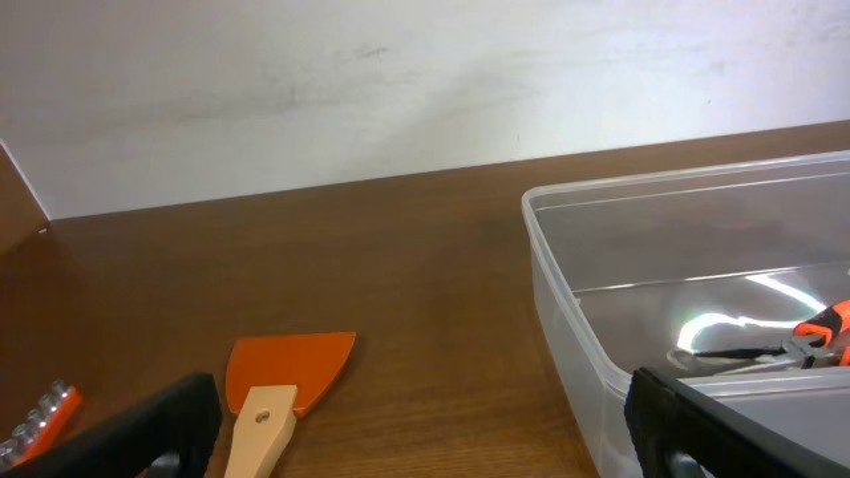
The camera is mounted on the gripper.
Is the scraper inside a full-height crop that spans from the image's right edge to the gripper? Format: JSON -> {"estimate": "no"}
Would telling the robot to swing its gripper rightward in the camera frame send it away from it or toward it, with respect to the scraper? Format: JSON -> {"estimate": "away from it"}
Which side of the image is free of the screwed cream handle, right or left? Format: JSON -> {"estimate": "right"}
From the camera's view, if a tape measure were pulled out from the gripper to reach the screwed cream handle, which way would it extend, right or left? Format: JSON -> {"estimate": "left"}
